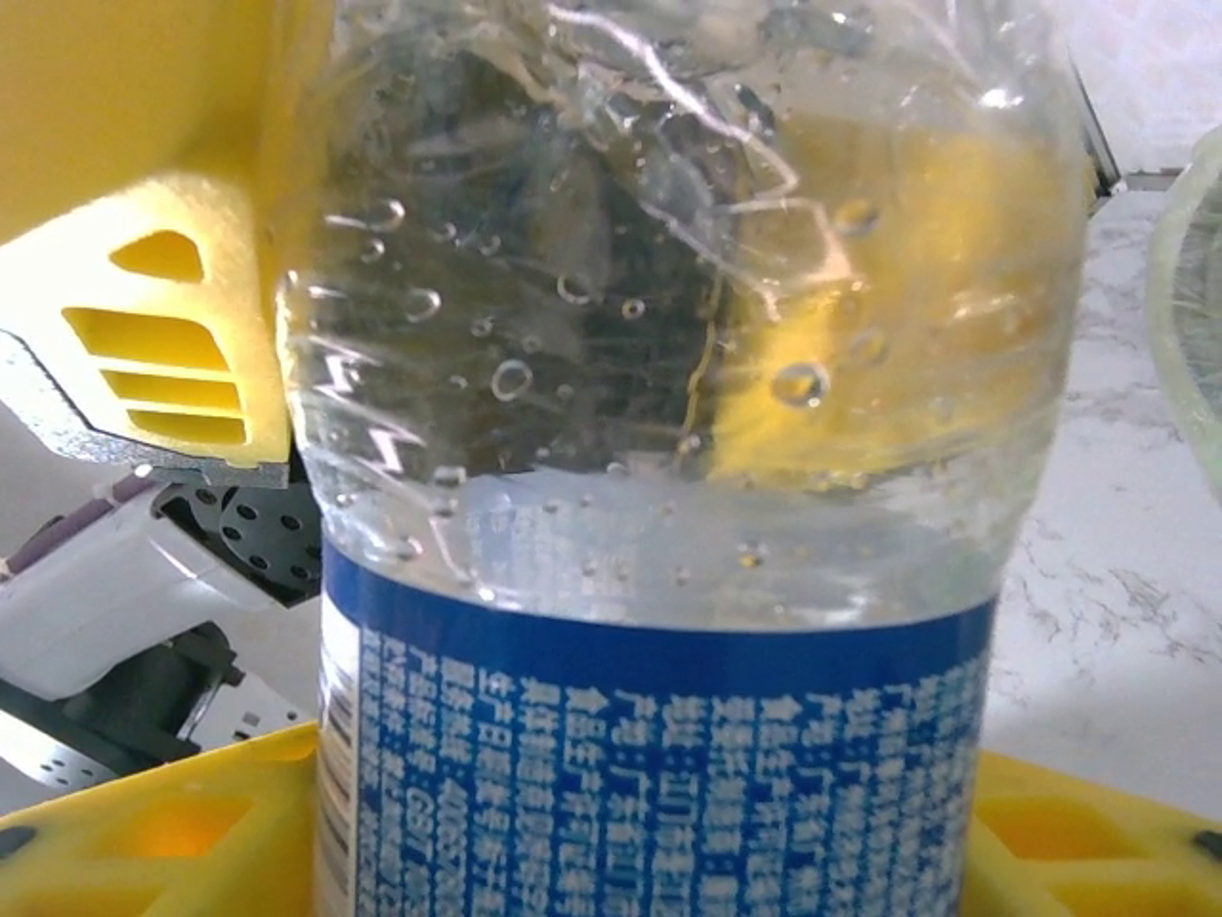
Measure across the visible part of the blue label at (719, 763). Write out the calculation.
Real span ~ 4.7 cm
Endpoints: (355, 733), (968, 784)
Apparent span = sqrt((968 - 355)**2 + (784 - 733)**2) = 615 px
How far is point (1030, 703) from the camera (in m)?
0.456
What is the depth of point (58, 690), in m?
0.342
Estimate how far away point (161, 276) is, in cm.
4.6
